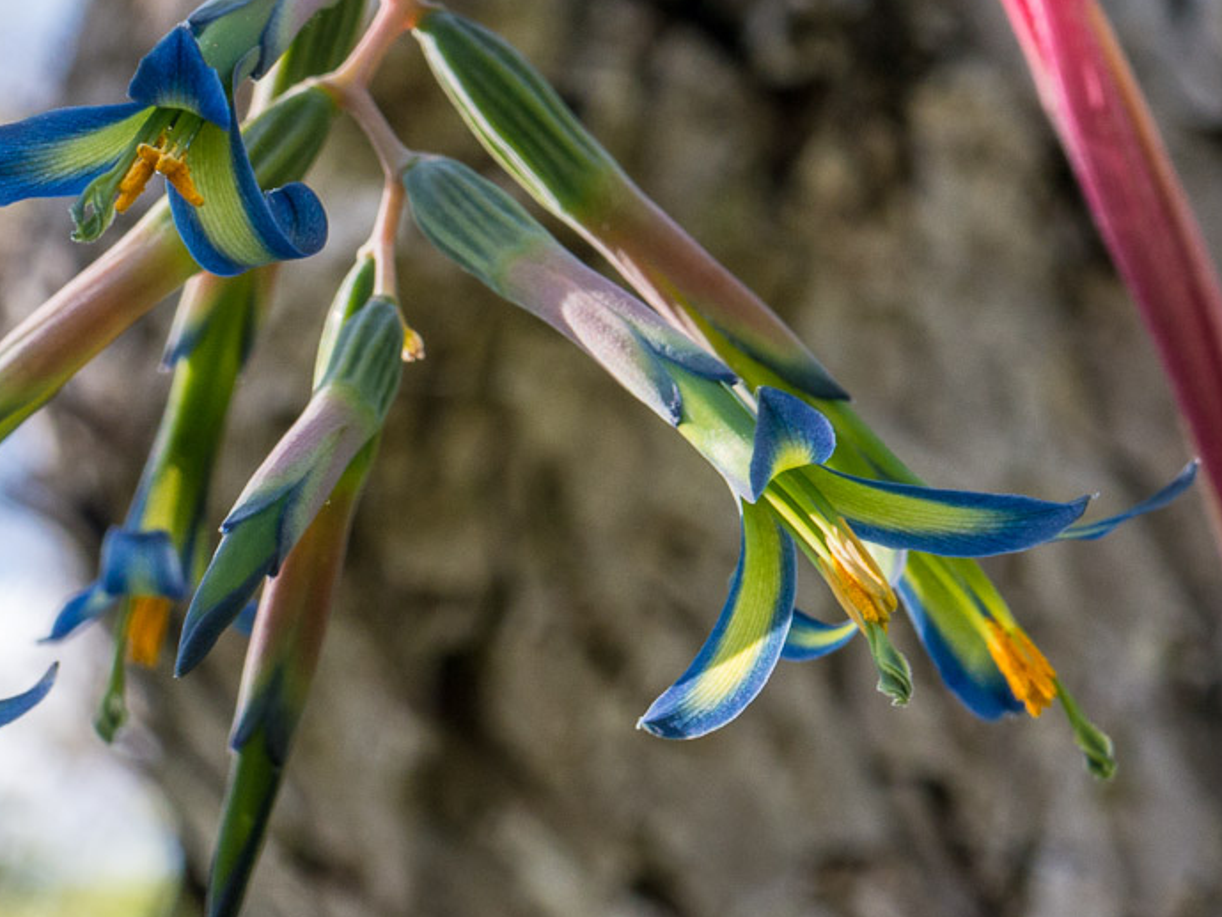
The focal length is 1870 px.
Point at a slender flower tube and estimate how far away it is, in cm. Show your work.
Pixel: (744, 344)
Endpoints: (437, 18), (1112, 767)
Size in pixels = √((1112 − 437)² + (767 − 18)²) = 1008 px
True size ≈ 7.0 cm
Distance from the camera = focal length × true size ÷ size in pixels = 1870 × 7.0 ÷ 1008 = 13.0 cm
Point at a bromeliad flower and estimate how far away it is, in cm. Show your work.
Pixel: (740, 451)
Endpoints: (412, 165), (903, 669)
Size in pixels = √((903 − 412)² + (669 − 165)²) = 704 px
True size ≈ 4.3 cm
Distance from the camera = focal length × true size ÷ size in pixels = 1870 × 4.3 ÷ 704 = 11.4 cm
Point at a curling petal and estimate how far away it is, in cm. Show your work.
Pixel: (944, 515)
Endpoints: (806, 476), (1075, 520)
Size in pixels = √((1075 − 806)² + (520 − 476)²) = 273 px
True size ≈ 1.6 cm
Distance from the camera = focal length × true size ÷ size in pixels = 1870 × 1.6 ÷ 273 = 11.0 cm
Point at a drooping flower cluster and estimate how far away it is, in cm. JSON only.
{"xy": [314, 476], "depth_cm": 11.8}
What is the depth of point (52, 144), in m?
0.109
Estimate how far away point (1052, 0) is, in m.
0.122
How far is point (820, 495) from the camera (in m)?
0.117
